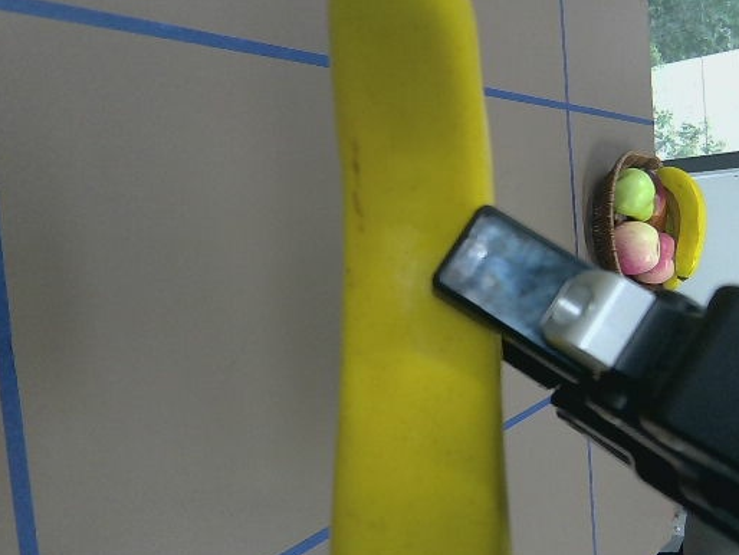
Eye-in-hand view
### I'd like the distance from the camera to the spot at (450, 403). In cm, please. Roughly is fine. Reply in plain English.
The spot at (450, 403) is at a depth of 14 cm.

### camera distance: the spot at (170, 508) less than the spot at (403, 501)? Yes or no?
No

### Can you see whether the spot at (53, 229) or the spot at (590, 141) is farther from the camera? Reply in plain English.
In this photo, of the spot at (53, 229) and the spot at (590, 141), the more distant one is the spot at (590, 141).

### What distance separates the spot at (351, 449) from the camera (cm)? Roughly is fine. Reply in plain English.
The scene depth at the spot at (351, 449) is 15 cm.

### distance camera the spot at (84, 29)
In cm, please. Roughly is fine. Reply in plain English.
The distance from the camera to the spot at (84, 29) comes out to 40 cm.

